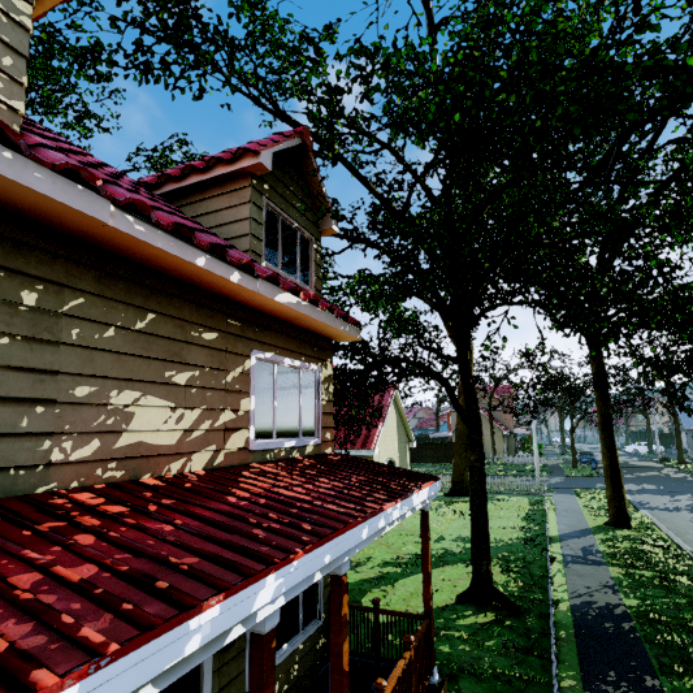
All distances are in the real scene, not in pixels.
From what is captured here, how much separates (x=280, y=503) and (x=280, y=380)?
2741mm

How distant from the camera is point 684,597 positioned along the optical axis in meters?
9.92

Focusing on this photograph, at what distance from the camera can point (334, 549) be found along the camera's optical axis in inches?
134

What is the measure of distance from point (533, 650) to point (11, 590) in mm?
9152

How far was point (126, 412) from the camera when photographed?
412cm

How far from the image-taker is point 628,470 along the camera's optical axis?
37251 mm

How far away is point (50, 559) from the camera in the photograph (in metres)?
2.37

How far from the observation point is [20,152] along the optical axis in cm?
442

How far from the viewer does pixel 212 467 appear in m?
5.03

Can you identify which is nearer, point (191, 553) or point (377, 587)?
point (191, 553)

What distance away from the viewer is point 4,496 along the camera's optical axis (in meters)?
3.16

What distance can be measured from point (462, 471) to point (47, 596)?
2558 cm

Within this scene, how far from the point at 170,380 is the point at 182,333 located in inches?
22.2

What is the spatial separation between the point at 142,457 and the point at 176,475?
0.43m

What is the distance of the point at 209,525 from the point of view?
10.6 feet

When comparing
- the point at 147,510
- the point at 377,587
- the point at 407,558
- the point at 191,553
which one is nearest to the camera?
the point at 191,553

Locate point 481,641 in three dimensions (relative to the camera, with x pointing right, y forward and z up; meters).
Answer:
(2.71, 7.88, -5.91)

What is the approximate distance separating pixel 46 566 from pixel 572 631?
10264mm

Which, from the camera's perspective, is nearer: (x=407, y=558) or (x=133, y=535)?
(x=133, y=535)

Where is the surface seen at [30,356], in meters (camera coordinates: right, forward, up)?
(-2.49, 3.44, -0.09)

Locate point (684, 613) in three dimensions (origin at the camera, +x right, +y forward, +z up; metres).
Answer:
(7.98, 9.07, -6.30)

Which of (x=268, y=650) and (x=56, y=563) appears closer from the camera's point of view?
(x=56, y=563)

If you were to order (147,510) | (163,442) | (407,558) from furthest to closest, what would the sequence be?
(407,558) → (163,442) → (147,510)
